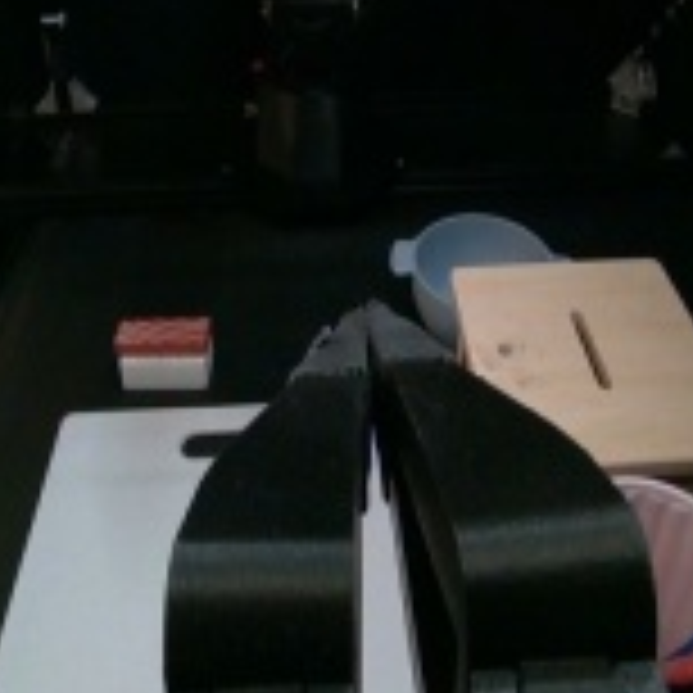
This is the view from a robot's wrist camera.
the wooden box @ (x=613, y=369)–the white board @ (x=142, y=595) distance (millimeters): 315
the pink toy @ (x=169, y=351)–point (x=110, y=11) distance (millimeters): 425
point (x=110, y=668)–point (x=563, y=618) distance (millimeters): 409
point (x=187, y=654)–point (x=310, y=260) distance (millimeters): 647
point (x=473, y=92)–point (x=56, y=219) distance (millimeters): 533
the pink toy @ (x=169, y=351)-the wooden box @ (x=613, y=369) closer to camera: wooden box
